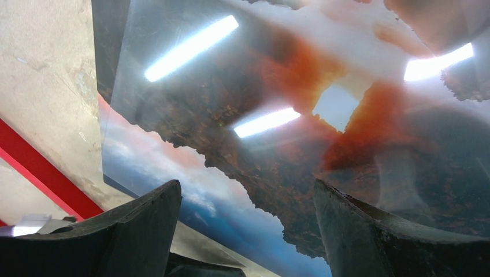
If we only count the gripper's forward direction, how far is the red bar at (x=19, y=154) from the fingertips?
~3.4 inches
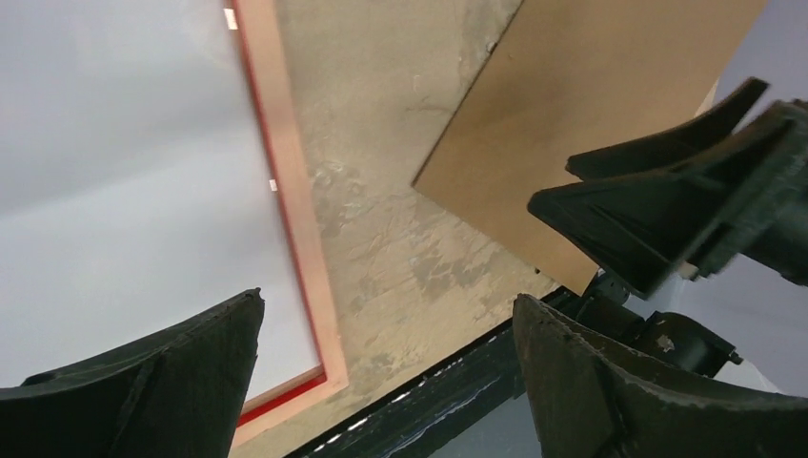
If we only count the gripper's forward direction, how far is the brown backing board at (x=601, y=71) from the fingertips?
~10.0 inches
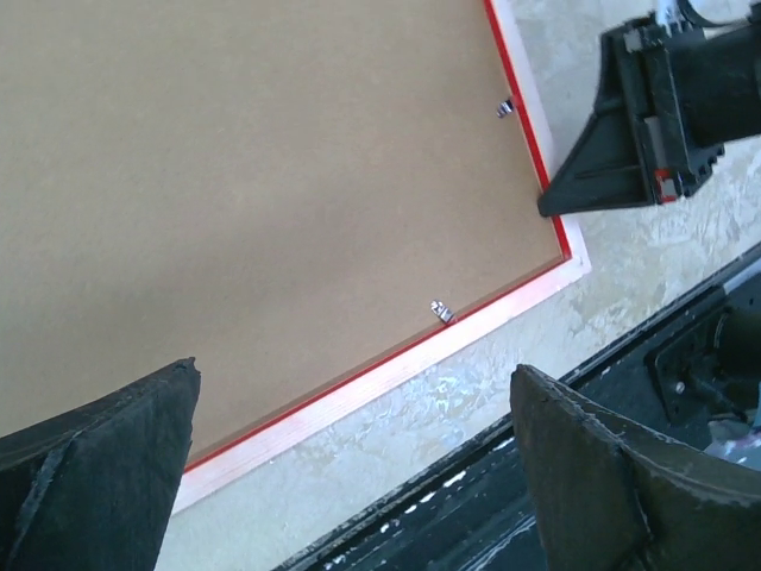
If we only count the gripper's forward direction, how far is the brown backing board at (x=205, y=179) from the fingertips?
~5.5 inches
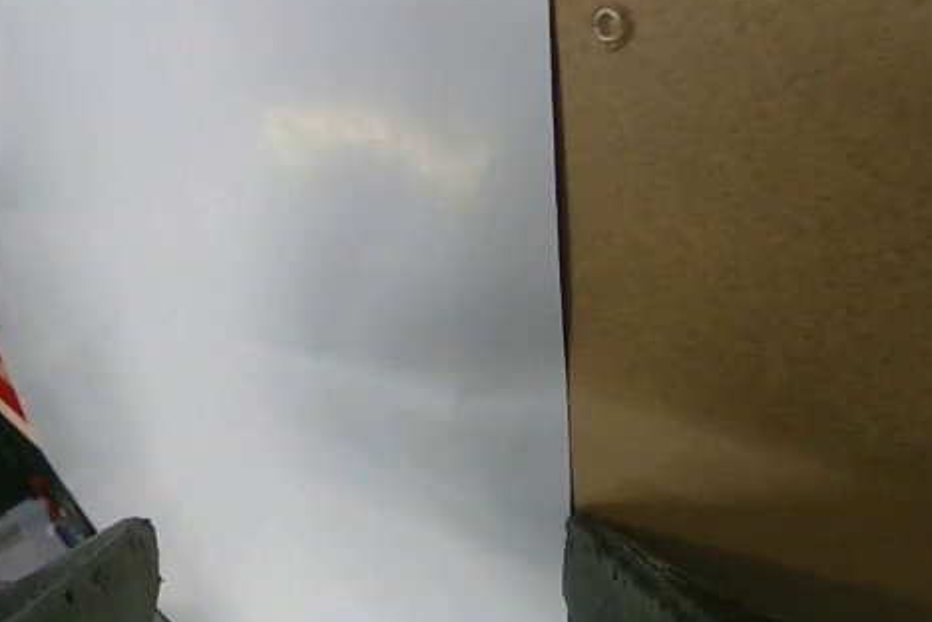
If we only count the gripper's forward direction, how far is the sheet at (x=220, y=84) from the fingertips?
~2.8 inches
